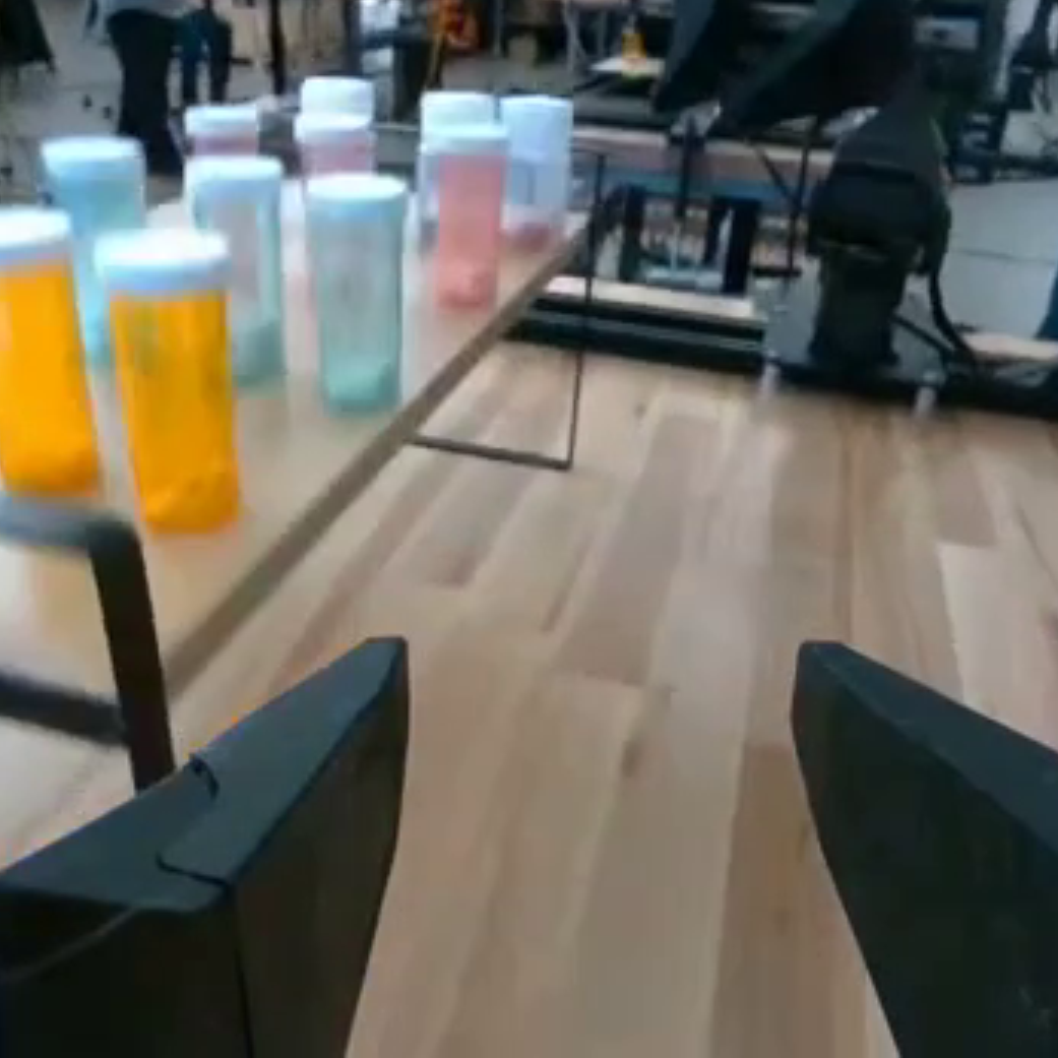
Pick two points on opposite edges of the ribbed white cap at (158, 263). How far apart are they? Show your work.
True size: about 2.5 cm
Edges: (96, 263), (227, 263)
Size in pixels = 227 - 96 = 131 px
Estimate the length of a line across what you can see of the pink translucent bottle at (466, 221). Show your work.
True size: about 6.4 cm
Edges: (466, 126), (466, 306)
Size in pixels = 306 - 126 = 180 px
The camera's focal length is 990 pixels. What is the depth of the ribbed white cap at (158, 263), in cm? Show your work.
Distance from the camera = focal length * true size / size in pixels = 990 * 2.5 / 131 = 18.9 cm
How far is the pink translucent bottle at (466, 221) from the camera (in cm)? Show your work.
Distance from the camera = focal length * true size / size in pixels = 990 * 6.4 / 180 = 35.2 cm
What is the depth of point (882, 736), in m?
0.087
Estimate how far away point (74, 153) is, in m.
0.285
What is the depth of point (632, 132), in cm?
177.6
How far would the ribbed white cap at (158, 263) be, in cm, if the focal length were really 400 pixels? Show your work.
Distance from the camera = focal length * true size / size in pixels = 400 * 2.5 / 131 = 7.6 cm
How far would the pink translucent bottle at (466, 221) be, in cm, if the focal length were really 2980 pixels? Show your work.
Distance from the camera = focal length * true size / size in pixels = 2980 * 6.4 / 180 = 106.0 cm
